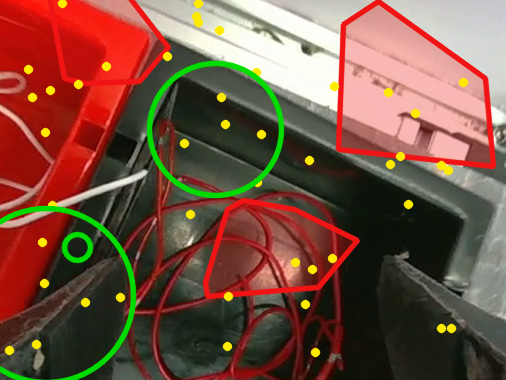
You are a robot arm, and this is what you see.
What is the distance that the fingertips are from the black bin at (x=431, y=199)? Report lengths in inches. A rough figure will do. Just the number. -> 3
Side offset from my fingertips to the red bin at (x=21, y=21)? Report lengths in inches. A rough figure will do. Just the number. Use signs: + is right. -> -3
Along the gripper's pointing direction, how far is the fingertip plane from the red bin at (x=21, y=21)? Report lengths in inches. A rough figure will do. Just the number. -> 3
